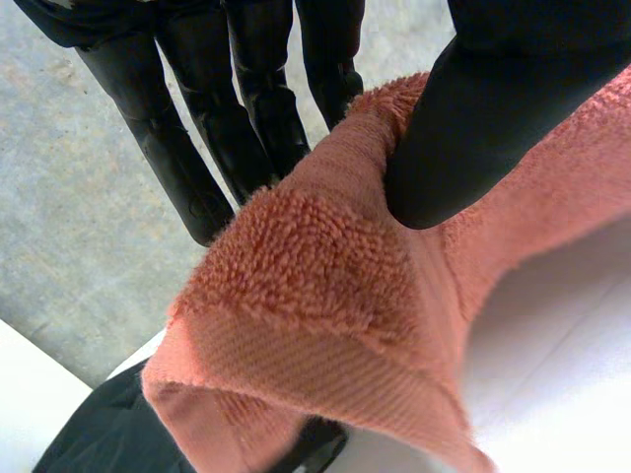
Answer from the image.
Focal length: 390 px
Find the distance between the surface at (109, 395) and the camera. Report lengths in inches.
Approximately 17.5 inches.
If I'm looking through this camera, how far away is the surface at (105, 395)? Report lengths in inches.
Approximately 17.5 inches.
